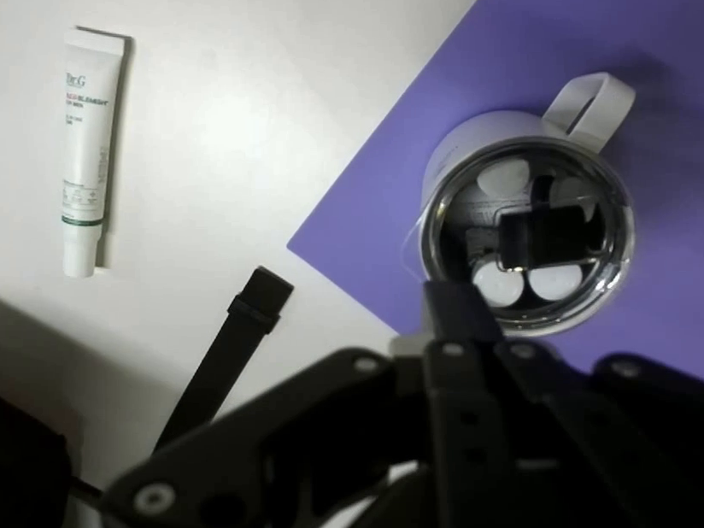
Query: Given the surface at column 414, row 21 and the surface at column 174, row 354, return the one closer to the camera.
Result: The surface at column 414, row 21.
Query: Compare the depth of the surface at column 442, row 26 and the surface at column 448, row 256; which is closer to the camera?
Result: The surface at column 448, row 256.
Query: At what distance from the camera does the surface at column 114, row 335 appear? In m, please. Roughly is fine.
Result: 0.41 m.
Query: What's the depth of the surface at column 134, row 241 in this frame? In m, please. Roughly is fine.
Result: 0.39 m.
Query: Say the depth of the surface at column 163, row 120. In m, please. Roughly is fine.
Result: 0.36 m.
